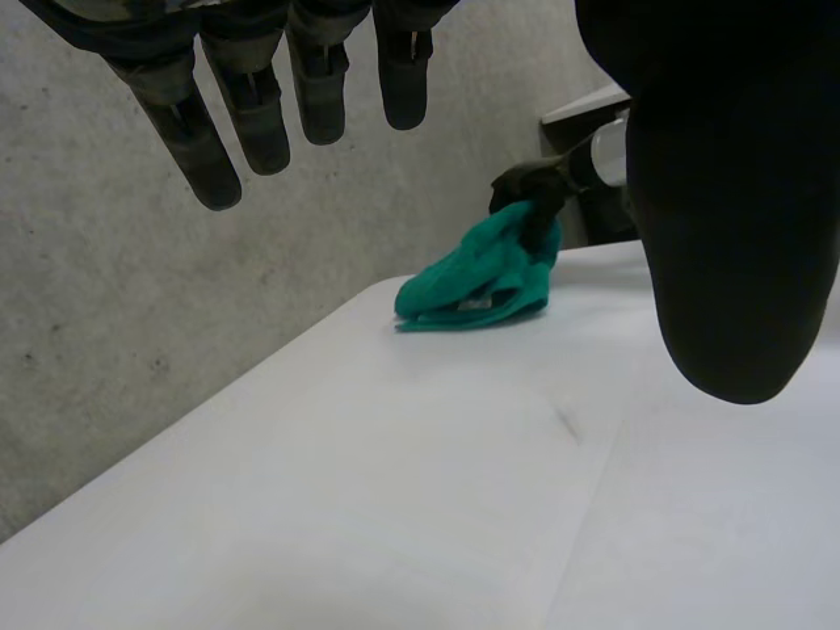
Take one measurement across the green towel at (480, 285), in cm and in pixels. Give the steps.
Actual size ≈ 11.5 cm
Edges: (467, 234), (491, 323)
Apparent size = √((491 - 467)² + (323 - 234)²) = 92 px
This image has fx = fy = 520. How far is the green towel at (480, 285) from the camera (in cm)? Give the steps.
Depth = focal length × actual size / apparent size = 520 × 11.5 / 92 = 65.0 cm
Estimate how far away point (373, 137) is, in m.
1.00
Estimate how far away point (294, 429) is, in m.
0.52
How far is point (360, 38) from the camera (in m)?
0.98
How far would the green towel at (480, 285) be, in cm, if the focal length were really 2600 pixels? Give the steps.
Depth = focal length × actual size / apparent size = 2600 × 11.5 / 92 = 325.0 cm
